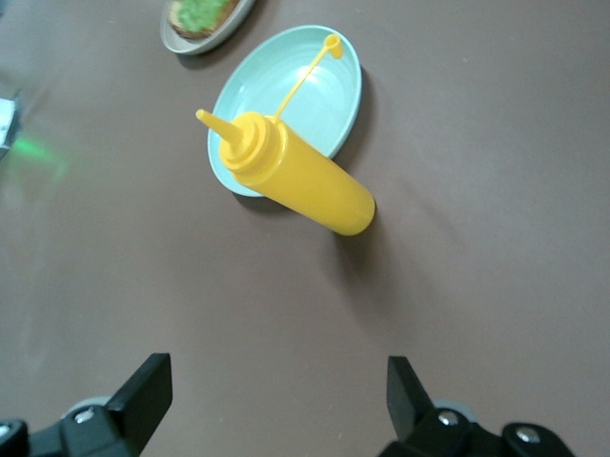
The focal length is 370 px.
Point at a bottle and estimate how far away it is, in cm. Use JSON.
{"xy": [268, 157], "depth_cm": 21.1}
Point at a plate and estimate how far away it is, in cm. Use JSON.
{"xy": [320, 113], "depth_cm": 37.8}
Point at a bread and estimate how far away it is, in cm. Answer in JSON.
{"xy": [195, 19], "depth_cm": 51.4}
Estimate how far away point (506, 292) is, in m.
0.251
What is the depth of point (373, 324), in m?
0.296
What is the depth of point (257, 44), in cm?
47.9
